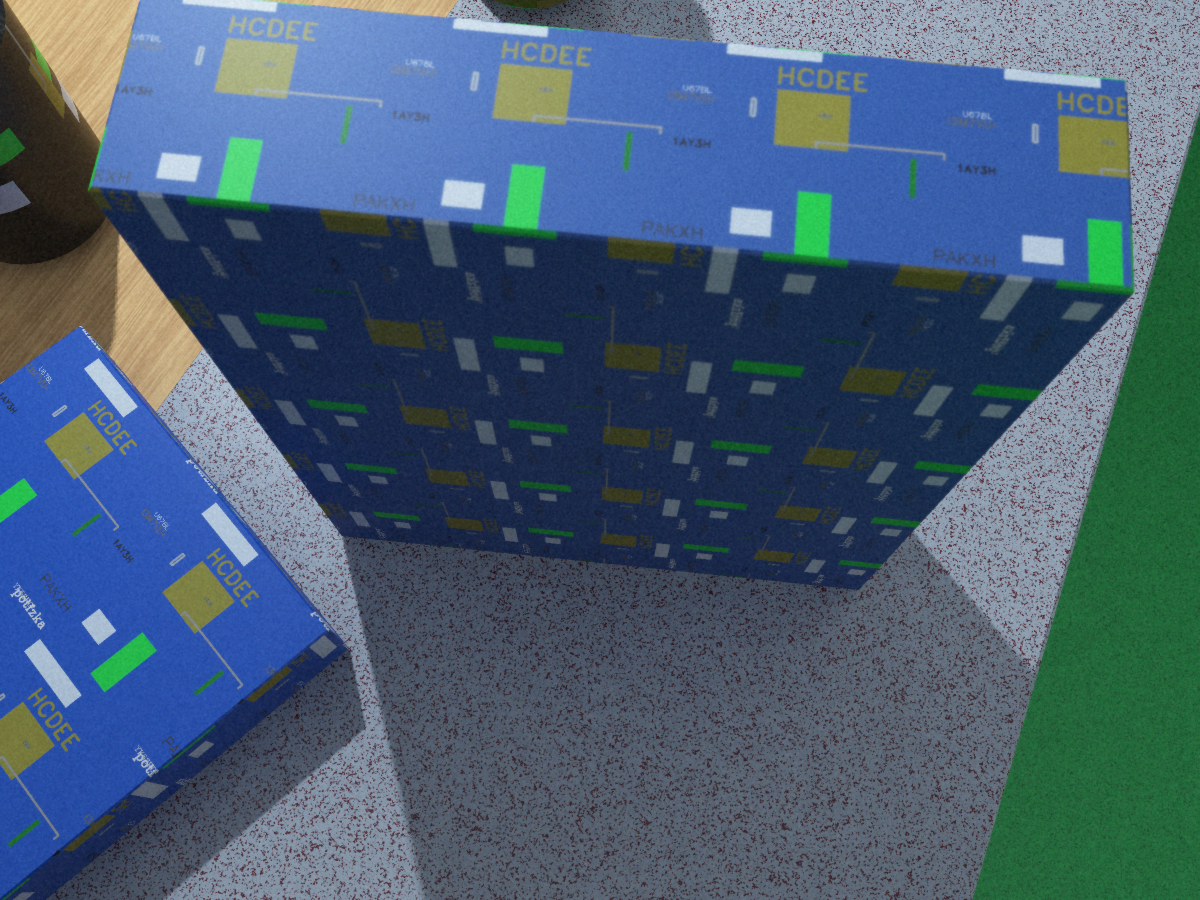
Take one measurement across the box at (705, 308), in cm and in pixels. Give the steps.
Real size ≈ 22.0 cm
Opposite edges: (136, 256), (1086, 343)
Apparent size = √((1086 − 136)² + (343 − 256)²) = 954 px
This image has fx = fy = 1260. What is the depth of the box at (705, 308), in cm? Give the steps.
Distance from the camera = focal length × real size / apparent size = 1260 × 22.0 / 954 = 29.1 cm
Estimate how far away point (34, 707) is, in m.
0.471
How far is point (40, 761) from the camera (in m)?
0.464
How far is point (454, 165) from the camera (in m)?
0.268
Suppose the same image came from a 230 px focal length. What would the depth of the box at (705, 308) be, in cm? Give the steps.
Distance from the camera = focal length × real size / apparent size = 230 × 22.0 / 954 = 5.3 cm
